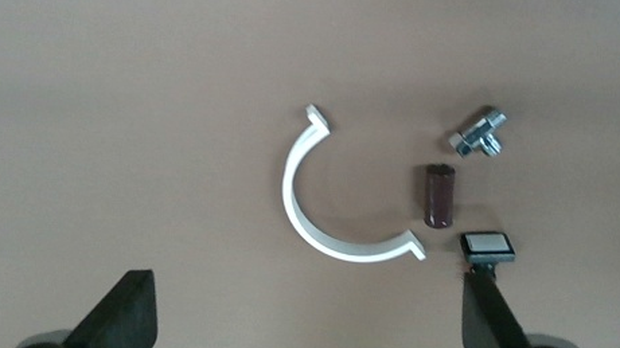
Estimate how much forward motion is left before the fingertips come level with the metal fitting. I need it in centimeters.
35.1 centimetres
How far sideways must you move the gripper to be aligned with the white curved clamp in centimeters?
right: 5.7 centimetres
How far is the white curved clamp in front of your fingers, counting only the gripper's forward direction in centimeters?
37.8 centimetres
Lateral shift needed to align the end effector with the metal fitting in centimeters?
right: 14.5 centimetres
